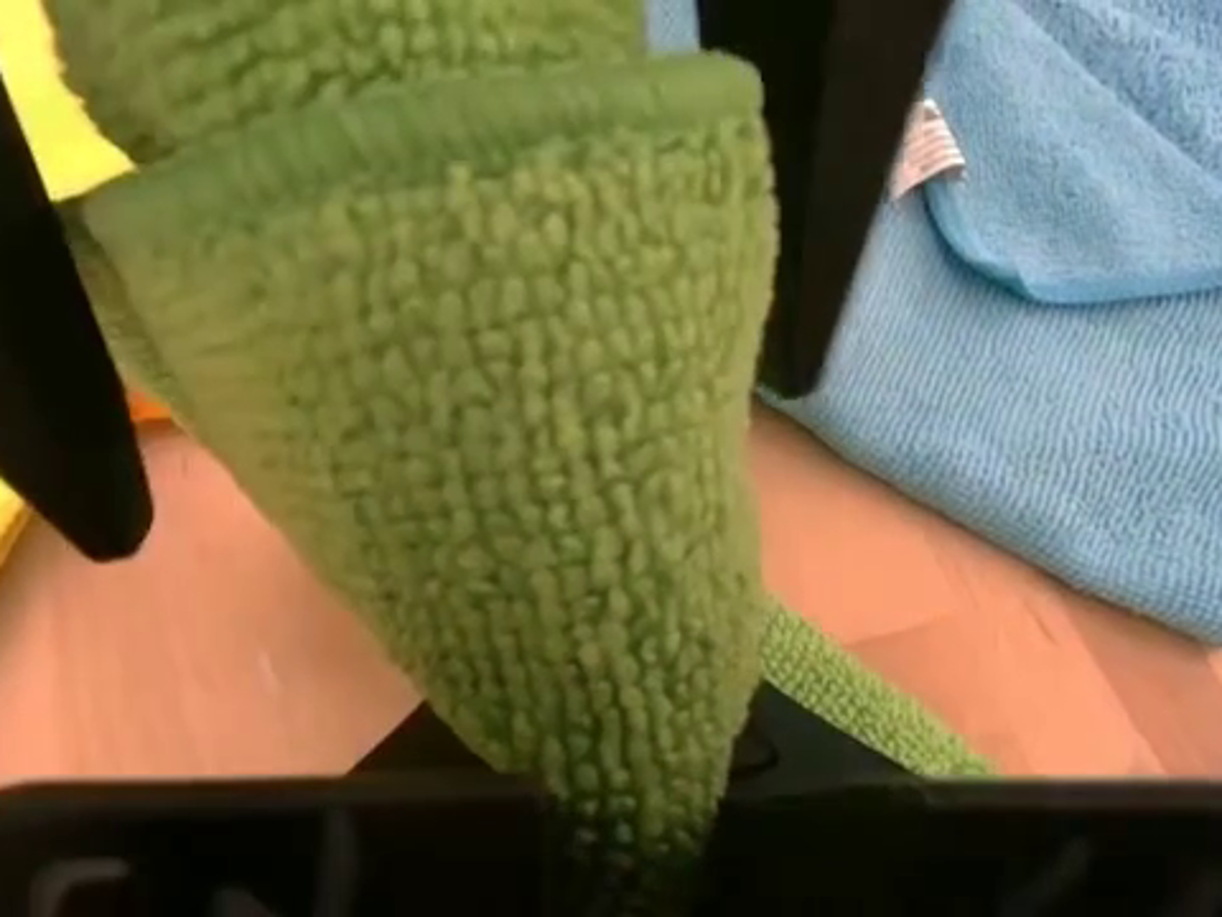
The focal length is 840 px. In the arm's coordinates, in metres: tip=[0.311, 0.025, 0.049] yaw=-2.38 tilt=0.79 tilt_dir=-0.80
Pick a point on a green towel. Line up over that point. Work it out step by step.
Green towel: at (579, 689)
Going straight down, the gripper lands at: (599, 603)
Offset right in the picture ≈ -0.006 m
Offset up in the picture ≈ -0.019 m
Picture right, in the arm's axes = (cos(yaw), sin(yaw)) = (cos(-2.38), sin(-2.38)) = (-0.724, -0.690)
Picture up, in the arm's axes = (-sin(yaw), cos(yaw)) = (0.690, -0.724)
Move = offset right · picture right + offset up · picture up = -0.006 · (-0.724, -0.690) + (-0.019) · (0.690, -0.724) = (-0.009, 0.018) m
Target = tip + move = (0.311, 0.025) + (-0.009, 0.018) = (0.302, 0.043) m
Length of the move = √((-0.009)² + 0.018²) = 0.02012 m
Lined up to begin with (within 0.02 m)? 0.02012 ≥ 0.02, so no
